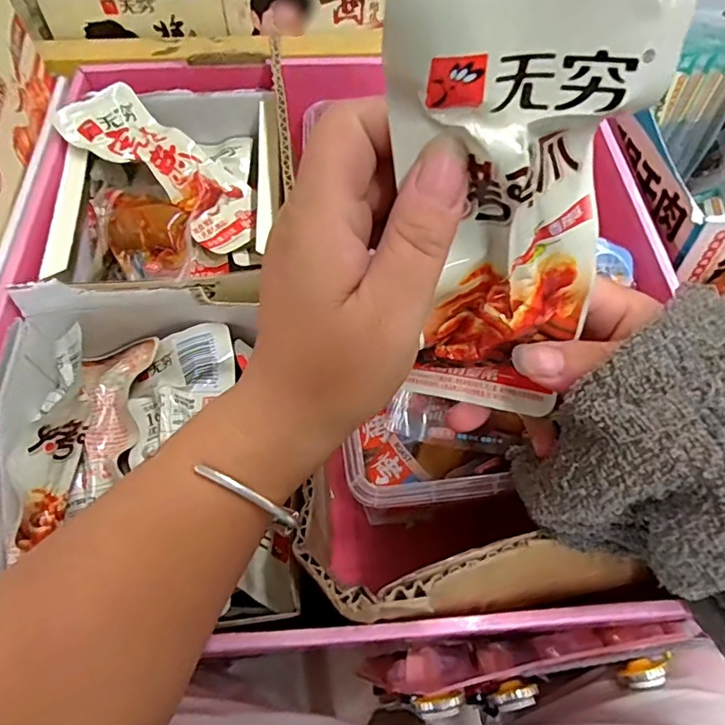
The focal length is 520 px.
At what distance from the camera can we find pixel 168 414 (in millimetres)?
297

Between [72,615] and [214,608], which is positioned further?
[214,608]

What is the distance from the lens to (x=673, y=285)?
320 mm

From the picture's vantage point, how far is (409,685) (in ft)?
1.573

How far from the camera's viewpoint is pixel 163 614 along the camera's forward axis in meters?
0.179

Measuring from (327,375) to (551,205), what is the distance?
3.45 inches

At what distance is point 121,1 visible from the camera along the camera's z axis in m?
0.402

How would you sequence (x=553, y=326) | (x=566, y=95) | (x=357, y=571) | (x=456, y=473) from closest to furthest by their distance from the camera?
(x=566, y=95)
(x=553, y=326)
(x=456, y=473)
(x=357, y=571)

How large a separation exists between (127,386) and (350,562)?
0.196m

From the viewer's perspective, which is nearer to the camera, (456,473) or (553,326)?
(553,326)

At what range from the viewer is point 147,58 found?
1.327 ft

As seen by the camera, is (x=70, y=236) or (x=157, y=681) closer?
(x=157, y=681)

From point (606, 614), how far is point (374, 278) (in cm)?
18.5

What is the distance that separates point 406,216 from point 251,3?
0.365 metres

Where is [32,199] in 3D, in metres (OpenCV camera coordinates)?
(-0.210, -0.104, 0.335)

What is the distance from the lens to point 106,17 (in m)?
0.414

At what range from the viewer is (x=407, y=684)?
0.480 m

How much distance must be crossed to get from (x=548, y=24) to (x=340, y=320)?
0.299 ft

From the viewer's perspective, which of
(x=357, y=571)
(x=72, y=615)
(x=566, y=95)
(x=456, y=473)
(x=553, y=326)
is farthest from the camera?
(x=357, y=571)

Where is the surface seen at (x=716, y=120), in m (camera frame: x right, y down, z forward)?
(0.276, -0.189, 0.410)

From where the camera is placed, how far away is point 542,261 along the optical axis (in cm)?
17.8

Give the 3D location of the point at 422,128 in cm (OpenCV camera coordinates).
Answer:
(1.7, -6.5, 14.6)

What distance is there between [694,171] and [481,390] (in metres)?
0.363
